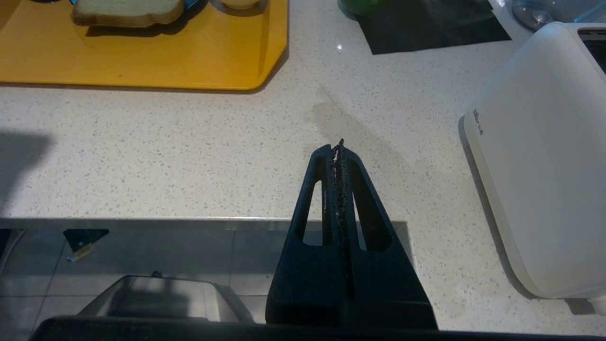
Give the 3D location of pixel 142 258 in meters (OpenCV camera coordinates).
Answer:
(-0.593, 0.315, 1.114)

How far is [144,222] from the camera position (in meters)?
0.326

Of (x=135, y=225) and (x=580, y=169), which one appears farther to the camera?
(x=135, y=225)

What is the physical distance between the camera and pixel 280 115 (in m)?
0.395

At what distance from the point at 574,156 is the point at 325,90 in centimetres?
27.7

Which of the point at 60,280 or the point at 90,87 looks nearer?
the point at 90,87

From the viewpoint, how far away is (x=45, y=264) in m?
1.080

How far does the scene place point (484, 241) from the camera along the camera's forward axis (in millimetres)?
340

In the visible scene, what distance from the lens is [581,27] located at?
10.18 inches

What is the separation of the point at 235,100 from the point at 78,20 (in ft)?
0.775

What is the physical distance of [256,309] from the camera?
1.071m

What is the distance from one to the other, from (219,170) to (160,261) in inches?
36.79

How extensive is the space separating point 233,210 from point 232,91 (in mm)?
169

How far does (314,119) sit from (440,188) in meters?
0.176

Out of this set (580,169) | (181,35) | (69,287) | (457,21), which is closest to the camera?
(580,169)

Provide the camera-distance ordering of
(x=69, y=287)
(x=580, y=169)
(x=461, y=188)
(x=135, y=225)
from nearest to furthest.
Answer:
(x=580, y=169)
(x=135, y=225)
(x=461, y=188)
(x=69, y=287)

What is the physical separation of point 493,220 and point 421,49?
280mm

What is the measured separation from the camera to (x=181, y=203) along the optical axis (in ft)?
1.083

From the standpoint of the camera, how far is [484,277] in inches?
12.65

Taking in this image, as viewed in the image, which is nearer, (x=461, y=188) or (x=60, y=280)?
(x=461, y=188)

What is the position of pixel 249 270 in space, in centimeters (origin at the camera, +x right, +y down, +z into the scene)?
(-20.3, 36.1, 113.1)

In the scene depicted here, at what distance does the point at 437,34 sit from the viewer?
49.5 cm

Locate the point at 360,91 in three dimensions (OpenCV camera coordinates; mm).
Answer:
(78, -113, 425)
